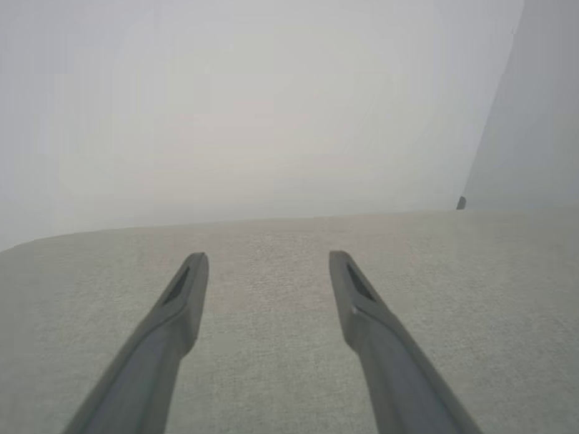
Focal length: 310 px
[request] What's the camera depth reading for the spot at (358, 162)?
[reply] approximately 66.1 centimetres
[request] From the camera's viewpoint, is the spot at (441, 90) closer in than the spot at (65, 330)? Answer yes or no.
[reply] no
[request] The spot at (146, 77) vs the spot at (222, 312), which is nearer the lens?
[reply] the spot at (222, 312)
[request] How far is the spot at (327, 47) from me, looking through this camera?
[reply] approximately 54.2 centimetres
